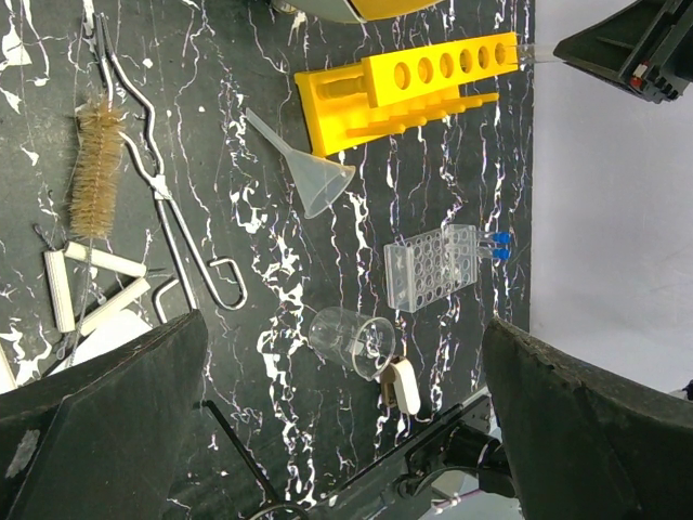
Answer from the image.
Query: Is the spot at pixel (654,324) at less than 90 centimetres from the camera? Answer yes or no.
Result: yes
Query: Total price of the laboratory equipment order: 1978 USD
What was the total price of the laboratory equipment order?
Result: The total price of the laboratory equipment order was 1978 USD.
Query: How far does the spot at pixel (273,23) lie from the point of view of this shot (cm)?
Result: 40.0
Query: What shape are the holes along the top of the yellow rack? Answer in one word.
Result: Round
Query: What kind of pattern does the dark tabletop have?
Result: The dark tabletop has a marble-like pattern of irregular white veins and streaks.
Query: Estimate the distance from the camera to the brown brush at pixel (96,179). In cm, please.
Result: 30.5
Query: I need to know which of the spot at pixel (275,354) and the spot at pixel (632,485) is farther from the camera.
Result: spot at pixel (275,354)
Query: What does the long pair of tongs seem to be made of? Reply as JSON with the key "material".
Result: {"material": "metal"}
